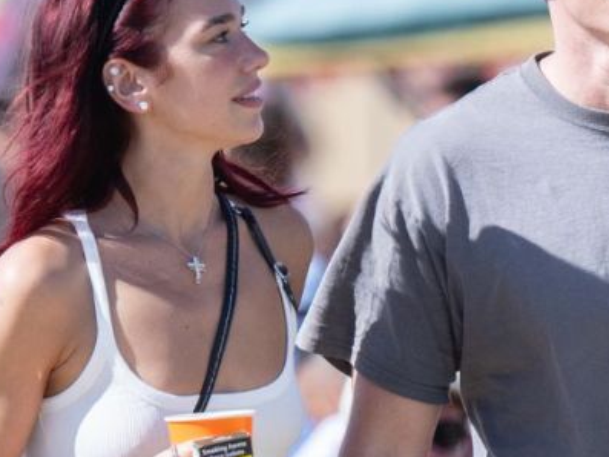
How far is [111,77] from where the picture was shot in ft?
23.1

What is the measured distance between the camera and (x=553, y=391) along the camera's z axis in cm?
669

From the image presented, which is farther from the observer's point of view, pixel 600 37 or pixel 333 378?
pixel 333 378

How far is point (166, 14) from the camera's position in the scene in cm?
704

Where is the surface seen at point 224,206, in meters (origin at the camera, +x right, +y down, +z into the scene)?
(-0.13, -0.04, 7.51)

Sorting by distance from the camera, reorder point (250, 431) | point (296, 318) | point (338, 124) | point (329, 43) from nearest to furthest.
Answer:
point (250, 431)
point (296, 318)
point (329, 43)
point (338, 124)

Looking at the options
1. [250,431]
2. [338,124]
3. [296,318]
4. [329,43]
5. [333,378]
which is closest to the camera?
[250,431]

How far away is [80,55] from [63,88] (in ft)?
0.20

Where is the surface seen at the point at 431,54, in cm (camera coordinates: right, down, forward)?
(71, -97, 2574)

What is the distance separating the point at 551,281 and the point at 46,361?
28.9 inches

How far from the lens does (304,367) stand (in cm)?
1321

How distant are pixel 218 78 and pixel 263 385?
0.47 m

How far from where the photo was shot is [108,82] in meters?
7.05

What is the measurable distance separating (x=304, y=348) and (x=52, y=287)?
1.89ft

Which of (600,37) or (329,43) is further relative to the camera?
(329,43)

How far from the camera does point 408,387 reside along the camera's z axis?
22.8 ft

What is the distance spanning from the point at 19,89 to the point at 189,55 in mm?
398

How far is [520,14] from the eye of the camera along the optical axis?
73.4 feet

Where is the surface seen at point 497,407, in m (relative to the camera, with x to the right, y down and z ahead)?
(0.29, 0.27, 6.87)

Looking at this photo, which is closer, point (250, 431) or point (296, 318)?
point (250, 431)

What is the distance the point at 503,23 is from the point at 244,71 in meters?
16.0

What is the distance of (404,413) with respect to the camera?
699cm

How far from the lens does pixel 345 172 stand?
42.7 metres
